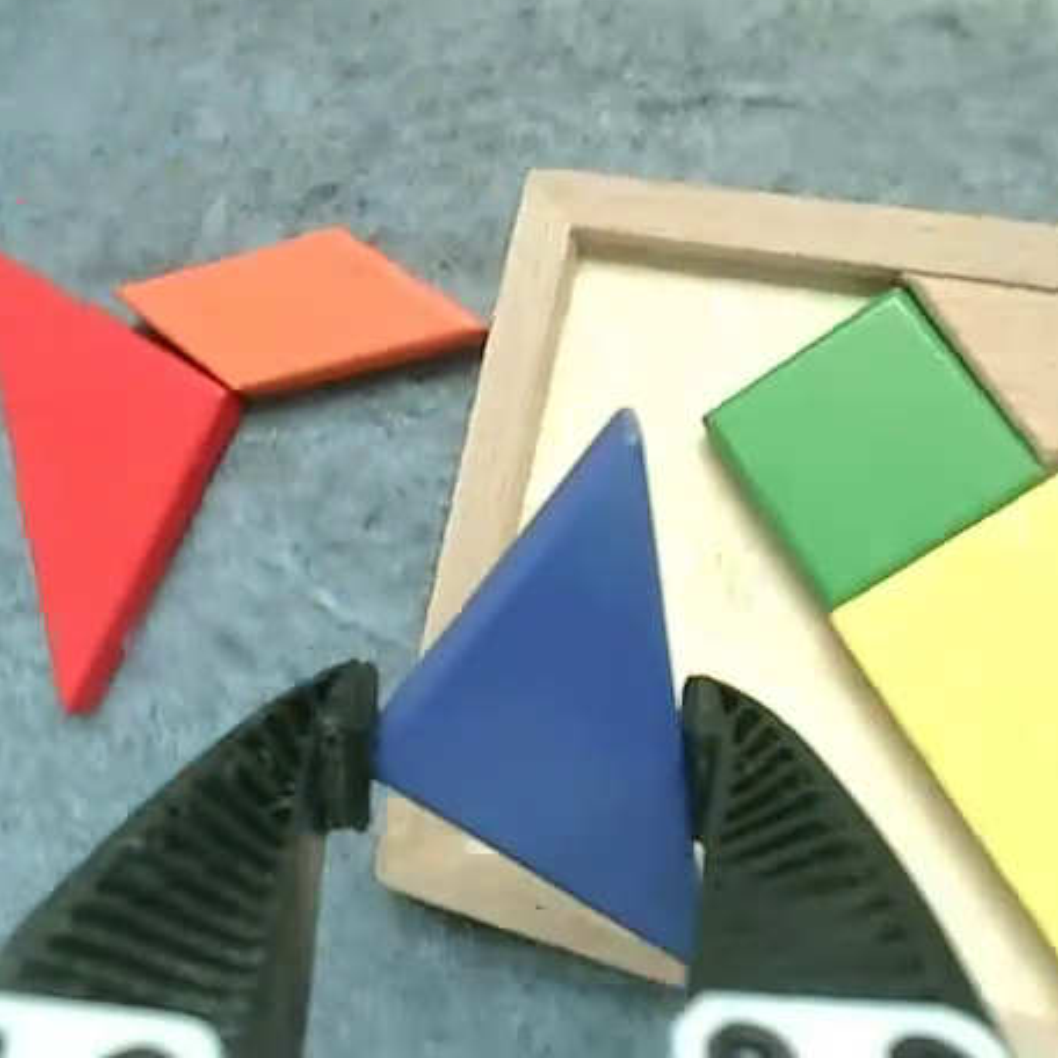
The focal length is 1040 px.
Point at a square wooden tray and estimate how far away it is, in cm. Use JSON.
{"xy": [499, 430], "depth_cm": 17.8}
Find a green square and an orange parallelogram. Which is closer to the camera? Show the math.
Green square: at (871, 435), depth ≈ 15.7 cm
Orange parallelogram: at (298, 309), depth ≈ 19.0 cm
Depths: 15.7 < 19.0
Closer to the camera: green square
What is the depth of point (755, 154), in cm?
17.6
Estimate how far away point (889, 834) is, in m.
0.156
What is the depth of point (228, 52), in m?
0.210
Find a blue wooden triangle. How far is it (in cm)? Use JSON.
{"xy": [546, 687], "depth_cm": 11.2}
